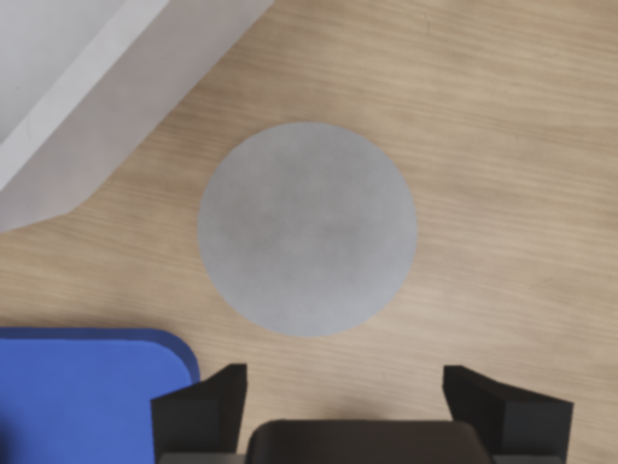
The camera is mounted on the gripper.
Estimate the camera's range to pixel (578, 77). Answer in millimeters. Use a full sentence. The distance from the camera to pixel (578, 77) is 172 mm.
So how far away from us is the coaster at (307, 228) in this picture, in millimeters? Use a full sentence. In camera coordinates, the coaster at (307, 228) has a depth of 184 mm.
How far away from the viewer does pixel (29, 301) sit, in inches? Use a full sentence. The depth of pixel (29, 301) is 8 in.
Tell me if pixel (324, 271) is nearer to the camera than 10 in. Yes
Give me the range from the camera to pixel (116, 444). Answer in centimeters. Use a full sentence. The depth of pixel (116, 444) is 21 cm.
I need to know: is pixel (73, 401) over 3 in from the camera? Yes
